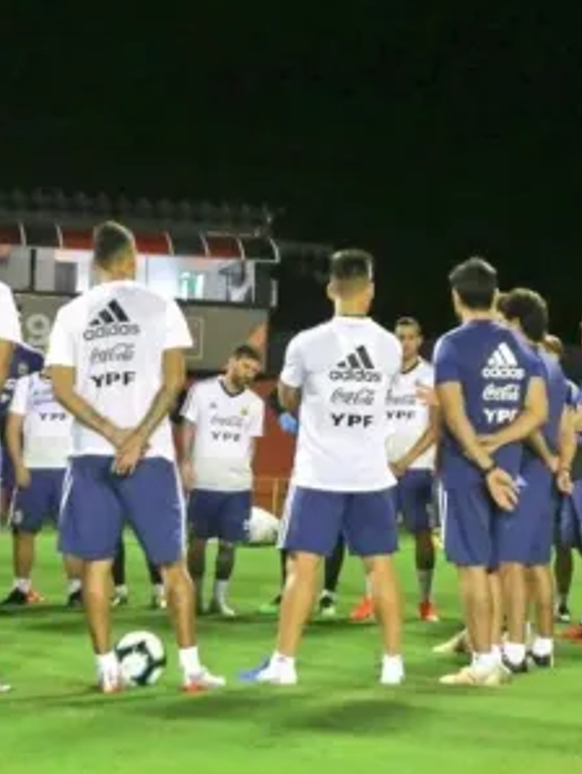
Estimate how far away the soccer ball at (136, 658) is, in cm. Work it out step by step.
Opposite edges: (140, 629), (140, 686)
Actual size ≈ 27.1 cm
Size in pixels = 686 - 629 = 57 px
Focal length ≈ 1850 px
Depth = focal length · actual size / size in pixels = 1850 · 27.1 / 57 = 879.6 cm
